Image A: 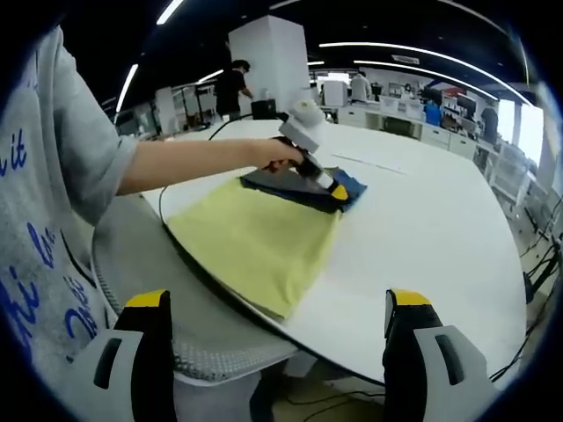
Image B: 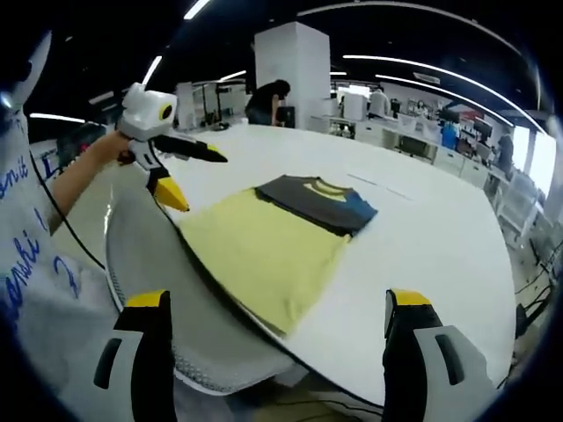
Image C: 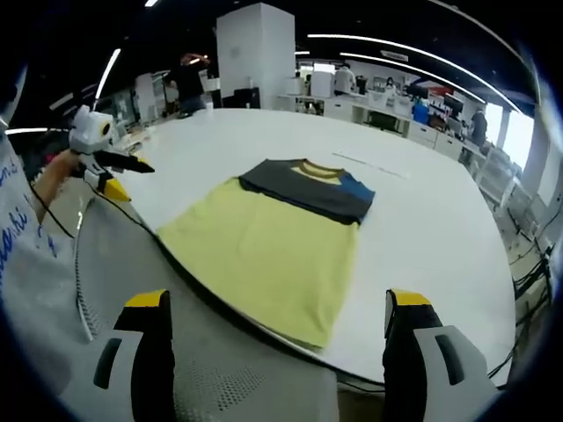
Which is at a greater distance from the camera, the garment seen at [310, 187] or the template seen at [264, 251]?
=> the garment
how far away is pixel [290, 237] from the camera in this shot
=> 12.9 inches
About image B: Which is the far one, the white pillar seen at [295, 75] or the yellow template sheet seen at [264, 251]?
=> the white pillar
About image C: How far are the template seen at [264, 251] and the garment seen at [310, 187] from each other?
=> 8.2 inches
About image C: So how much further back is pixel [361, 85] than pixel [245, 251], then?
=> 177.3 inches
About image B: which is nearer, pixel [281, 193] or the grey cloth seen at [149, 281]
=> the grey cloth seen at [149, 281]
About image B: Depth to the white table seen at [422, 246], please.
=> 13.0 inches
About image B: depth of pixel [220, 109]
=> 213.7 inches
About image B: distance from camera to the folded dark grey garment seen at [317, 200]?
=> 19.6 inches
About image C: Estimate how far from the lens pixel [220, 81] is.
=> 108.0 inches
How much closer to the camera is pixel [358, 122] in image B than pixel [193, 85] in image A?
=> 102.9 inches
